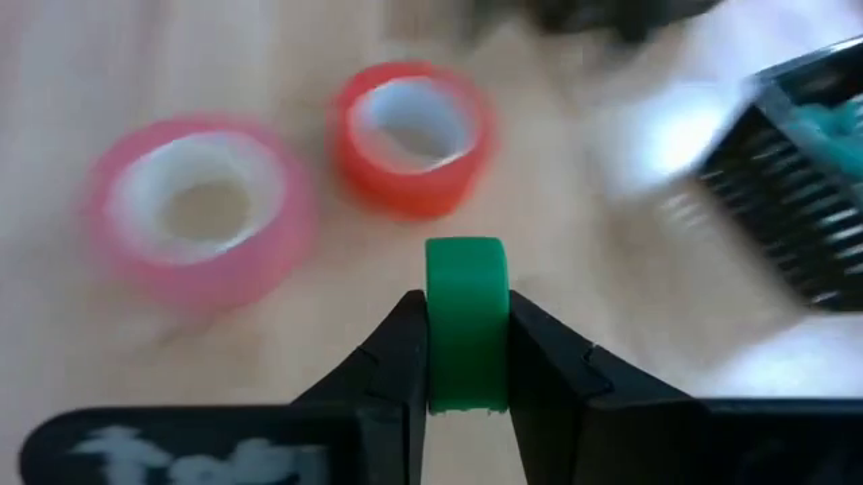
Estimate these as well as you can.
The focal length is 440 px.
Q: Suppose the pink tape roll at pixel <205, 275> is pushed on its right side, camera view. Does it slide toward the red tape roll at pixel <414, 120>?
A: No.
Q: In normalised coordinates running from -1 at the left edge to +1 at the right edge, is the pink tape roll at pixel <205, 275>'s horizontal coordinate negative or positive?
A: Negative.
